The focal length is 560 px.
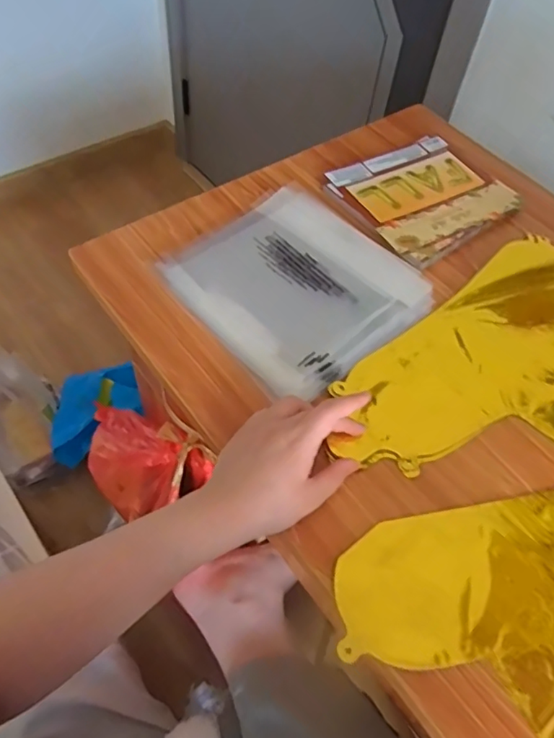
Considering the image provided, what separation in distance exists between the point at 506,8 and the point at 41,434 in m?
1.210

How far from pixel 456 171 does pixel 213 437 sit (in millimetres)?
476

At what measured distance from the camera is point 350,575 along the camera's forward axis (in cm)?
43.8

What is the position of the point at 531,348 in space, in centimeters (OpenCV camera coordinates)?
(25.9, -2.1, 57.5)

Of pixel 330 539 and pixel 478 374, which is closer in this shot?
pixel 330 539

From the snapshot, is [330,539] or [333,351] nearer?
[330,539]

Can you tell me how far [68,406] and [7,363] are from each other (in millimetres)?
215

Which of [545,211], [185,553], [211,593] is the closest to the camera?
[185,553]

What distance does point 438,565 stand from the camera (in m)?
0.449

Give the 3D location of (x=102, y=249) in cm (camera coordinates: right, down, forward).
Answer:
(-18.2, -12.5, 58.8)

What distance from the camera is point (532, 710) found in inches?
15.50

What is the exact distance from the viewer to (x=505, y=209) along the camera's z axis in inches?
26.74

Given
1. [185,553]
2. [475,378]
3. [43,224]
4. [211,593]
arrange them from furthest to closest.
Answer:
[43,224] > [211,593] > [475,378] > [185,553]

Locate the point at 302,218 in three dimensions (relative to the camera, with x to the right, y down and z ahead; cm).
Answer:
(2.9, -17.2, 64.0)

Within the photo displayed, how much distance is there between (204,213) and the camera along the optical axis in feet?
2.148

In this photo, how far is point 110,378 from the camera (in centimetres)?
115.1

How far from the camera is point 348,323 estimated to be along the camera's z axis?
57.6 centimetres

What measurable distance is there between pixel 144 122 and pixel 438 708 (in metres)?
1.985

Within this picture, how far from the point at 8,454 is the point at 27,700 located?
94.6 cm

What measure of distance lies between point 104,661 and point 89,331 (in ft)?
4.057

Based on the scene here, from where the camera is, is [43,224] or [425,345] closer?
[425,345]

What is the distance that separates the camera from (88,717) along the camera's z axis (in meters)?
0.591

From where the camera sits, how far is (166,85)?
1.936m
